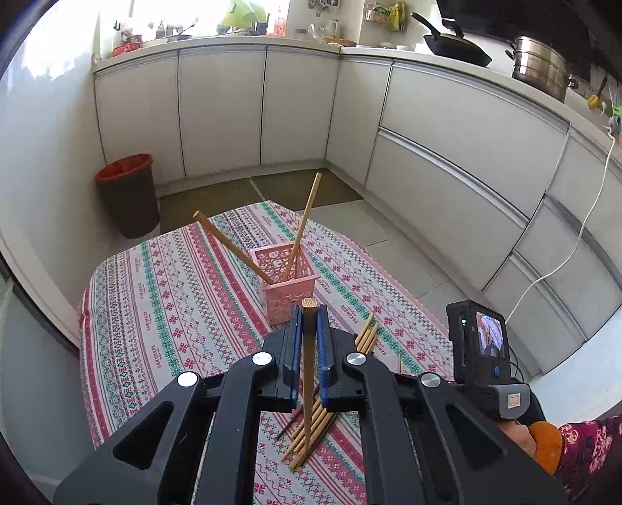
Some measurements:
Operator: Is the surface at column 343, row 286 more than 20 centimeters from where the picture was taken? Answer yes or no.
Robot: Yes
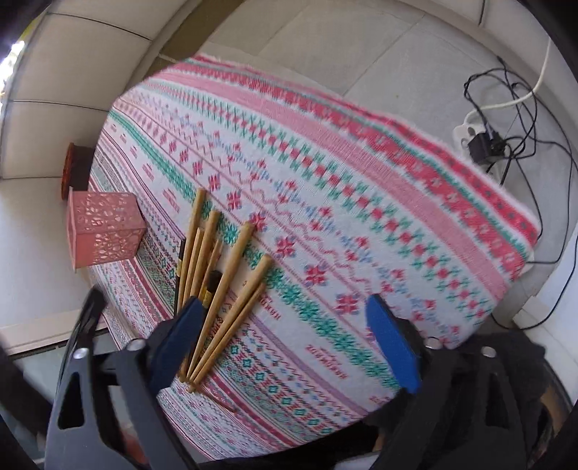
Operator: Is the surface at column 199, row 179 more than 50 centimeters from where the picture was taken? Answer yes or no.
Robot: No
